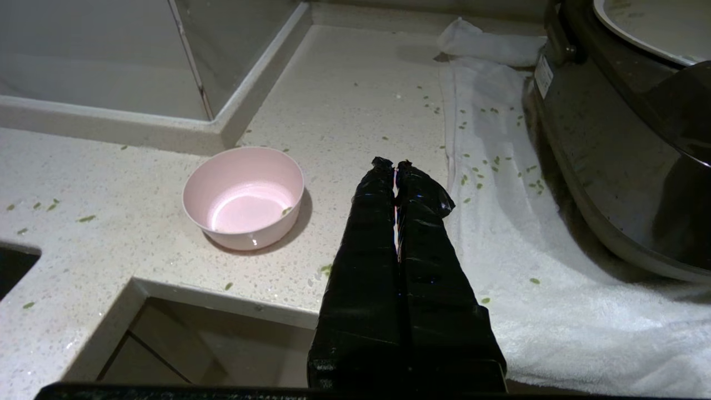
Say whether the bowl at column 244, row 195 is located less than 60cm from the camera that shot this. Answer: Yep
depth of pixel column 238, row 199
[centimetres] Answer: Approximately 41.3cm
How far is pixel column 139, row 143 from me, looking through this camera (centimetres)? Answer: Approximately 46.7cm
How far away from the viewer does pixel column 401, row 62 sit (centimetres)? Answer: Approximately 63.6cm
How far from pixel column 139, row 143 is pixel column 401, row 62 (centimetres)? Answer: Approximately 42.9cm
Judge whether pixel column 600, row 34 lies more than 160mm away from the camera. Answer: Yep
